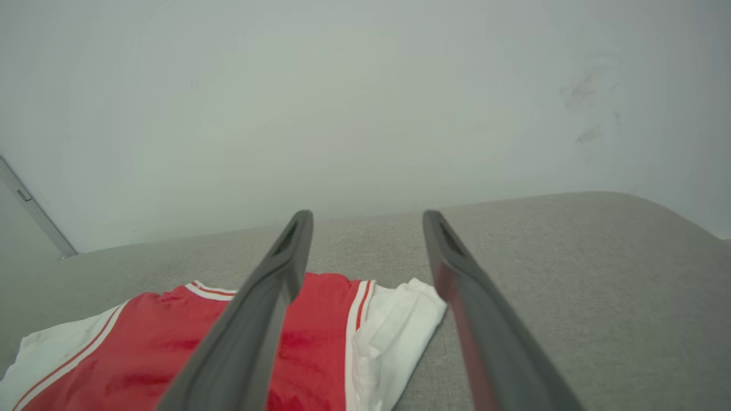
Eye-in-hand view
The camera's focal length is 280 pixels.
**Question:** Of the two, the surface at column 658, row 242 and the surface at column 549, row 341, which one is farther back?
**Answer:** the surface at column 658, row 242

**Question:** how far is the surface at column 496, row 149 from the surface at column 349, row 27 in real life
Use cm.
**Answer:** 36.6 cm

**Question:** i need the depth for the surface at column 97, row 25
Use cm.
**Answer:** 51.8 cm

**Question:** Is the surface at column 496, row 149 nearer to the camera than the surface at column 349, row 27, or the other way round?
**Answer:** the surface at column 349, row 27

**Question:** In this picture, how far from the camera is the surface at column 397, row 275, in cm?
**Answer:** 30.4 cm

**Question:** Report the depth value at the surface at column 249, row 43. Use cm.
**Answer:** 51.4 cm

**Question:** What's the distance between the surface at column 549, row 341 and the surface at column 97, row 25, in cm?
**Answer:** 87.2 cm

